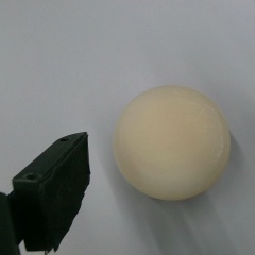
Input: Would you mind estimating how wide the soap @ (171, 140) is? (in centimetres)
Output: 6.5 centimetres
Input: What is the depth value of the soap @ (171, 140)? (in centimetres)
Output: 12.7 centimetres
